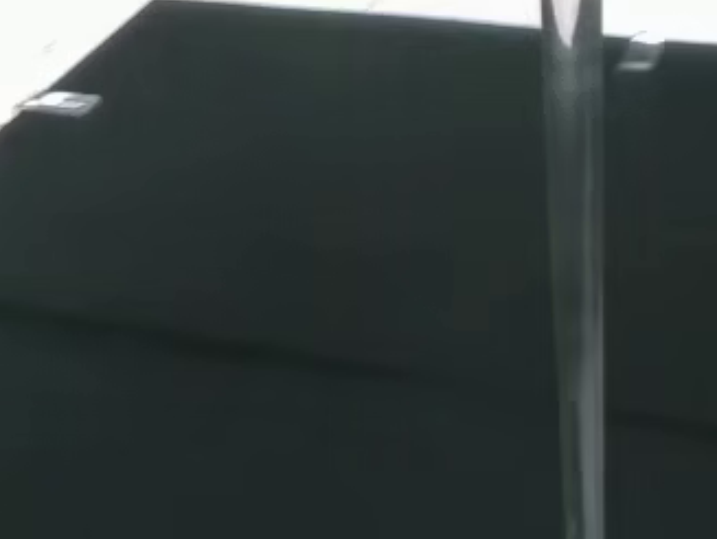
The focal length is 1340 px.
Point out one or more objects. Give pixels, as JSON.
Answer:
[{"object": "rod", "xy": [571, 250]}]

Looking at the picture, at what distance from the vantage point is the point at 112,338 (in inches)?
25.46

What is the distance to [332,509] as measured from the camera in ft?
1.761

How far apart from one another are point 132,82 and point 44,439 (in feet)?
1.099

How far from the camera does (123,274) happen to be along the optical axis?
69.0 centimetres

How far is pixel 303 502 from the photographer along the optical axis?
0.542 meters

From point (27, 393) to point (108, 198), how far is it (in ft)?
0.536

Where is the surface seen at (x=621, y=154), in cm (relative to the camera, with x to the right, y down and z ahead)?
(14.5, -6.4, 73.3)

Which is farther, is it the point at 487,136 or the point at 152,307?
the point at 487,136

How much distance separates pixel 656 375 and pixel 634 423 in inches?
1.29

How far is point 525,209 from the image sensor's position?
2.292 ft

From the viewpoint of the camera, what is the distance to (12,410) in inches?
24.05

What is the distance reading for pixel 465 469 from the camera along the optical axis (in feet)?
1.791

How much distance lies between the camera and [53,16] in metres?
2.771

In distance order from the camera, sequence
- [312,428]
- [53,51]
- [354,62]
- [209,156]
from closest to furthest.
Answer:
[312,428]
[209,156]
[354,62]
[53,51]

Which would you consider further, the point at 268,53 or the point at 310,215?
the point at 268,53

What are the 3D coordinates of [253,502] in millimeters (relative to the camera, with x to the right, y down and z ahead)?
(-42, 95, 545)

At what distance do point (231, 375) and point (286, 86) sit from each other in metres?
0.278
